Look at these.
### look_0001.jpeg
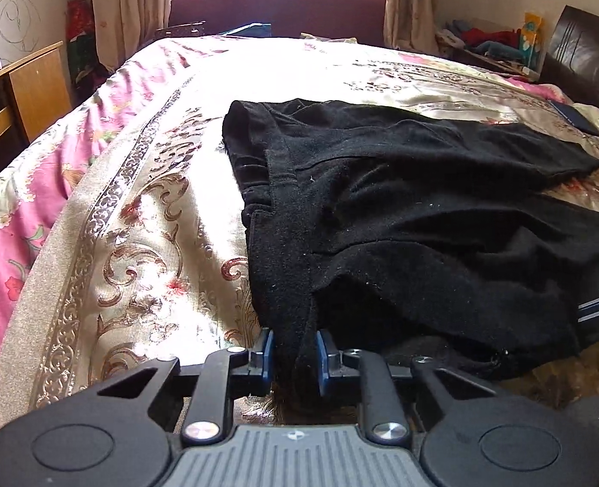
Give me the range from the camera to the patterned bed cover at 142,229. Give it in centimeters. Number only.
24.8
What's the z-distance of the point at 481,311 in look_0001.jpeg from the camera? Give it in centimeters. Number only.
17.0
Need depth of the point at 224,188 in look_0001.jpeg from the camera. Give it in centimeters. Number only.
28.6
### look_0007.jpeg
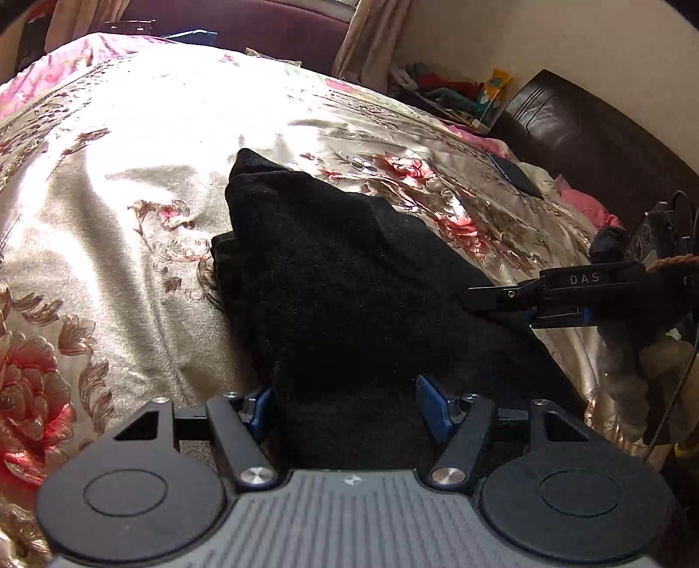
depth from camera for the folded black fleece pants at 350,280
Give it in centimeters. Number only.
18.4
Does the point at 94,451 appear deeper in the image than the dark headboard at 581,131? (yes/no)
No
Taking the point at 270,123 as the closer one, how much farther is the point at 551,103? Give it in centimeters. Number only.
74.9
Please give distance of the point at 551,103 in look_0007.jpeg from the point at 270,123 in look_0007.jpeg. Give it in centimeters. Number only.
152.7
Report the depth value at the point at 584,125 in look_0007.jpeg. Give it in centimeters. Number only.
105.0
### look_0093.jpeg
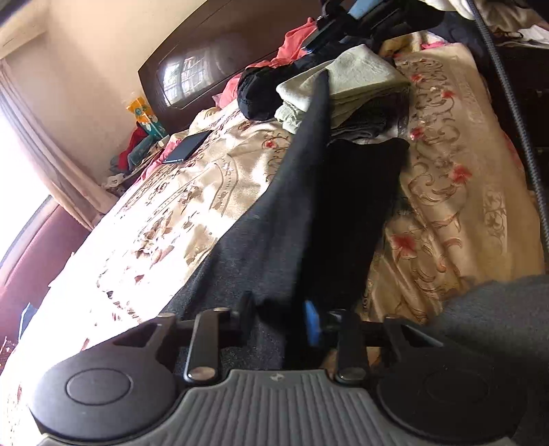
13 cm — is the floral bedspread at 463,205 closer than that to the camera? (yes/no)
No
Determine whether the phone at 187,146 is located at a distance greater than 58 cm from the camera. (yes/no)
Yes
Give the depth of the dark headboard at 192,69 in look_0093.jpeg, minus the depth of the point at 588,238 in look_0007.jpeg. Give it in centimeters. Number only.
31.1
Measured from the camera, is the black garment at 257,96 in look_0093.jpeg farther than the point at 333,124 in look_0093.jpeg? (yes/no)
Yes
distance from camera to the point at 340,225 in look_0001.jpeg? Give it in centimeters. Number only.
21.1
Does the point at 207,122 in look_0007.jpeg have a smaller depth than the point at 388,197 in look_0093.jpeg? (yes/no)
No
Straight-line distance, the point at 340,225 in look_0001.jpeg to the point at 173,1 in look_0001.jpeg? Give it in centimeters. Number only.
217.4
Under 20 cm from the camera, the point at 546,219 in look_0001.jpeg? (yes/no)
No
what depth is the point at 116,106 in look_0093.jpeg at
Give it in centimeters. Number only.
158.7
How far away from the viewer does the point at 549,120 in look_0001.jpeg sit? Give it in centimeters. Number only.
63.4
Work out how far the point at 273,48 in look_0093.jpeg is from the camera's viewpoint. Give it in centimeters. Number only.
84.8
